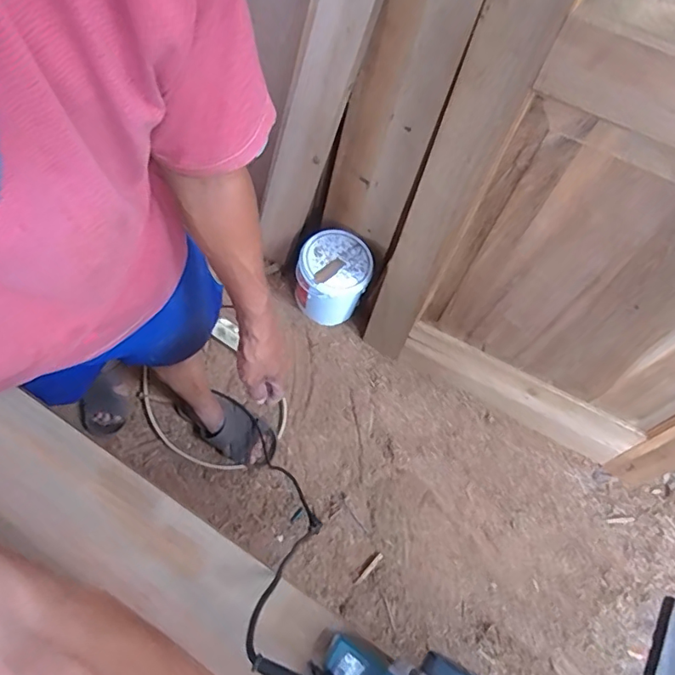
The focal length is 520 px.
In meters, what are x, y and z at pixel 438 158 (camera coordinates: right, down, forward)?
(0.175, -0.311, 0.899)

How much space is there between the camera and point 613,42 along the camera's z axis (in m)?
0.64

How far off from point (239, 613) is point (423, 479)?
85.1 cm

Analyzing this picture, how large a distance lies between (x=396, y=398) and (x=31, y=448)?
93.0cm

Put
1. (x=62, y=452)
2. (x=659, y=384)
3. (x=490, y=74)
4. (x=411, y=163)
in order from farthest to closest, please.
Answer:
(x=411, y=163) → (x=659, y=384) → (x=490, y=74) → (x=62, y=452)

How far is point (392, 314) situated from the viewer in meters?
1.26

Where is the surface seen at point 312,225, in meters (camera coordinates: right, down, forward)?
(-0.066, -0.296, 1.372)

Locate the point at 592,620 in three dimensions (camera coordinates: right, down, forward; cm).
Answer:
(59.7, 66.3, 121.3)

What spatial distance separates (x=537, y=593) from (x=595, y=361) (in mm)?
583

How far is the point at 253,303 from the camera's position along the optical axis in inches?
24.72

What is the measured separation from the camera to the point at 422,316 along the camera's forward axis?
1.23m

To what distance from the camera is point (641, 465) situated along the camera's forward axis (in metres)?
1.25

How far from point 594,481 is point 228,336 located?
1016mm

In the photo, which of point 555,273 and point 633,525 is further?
point 633,525

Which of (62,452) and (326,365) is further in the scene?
(326,365)

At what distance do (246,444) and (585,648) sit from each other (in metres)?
0.92

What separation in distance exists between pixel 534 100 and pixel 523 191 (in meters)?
0.16

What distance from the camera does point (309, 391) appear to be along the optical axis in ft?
4.45

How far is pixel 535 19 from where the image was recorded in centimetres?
65.4

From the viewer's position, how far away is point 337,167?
4.120ft

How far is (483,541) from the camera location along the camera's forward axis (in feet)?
4.14

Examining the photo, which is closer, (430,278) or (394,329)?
(430,278)

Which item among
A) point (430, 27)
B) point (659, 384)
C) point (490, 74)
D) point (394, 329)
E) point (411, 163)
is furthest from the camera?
point (394, 329)
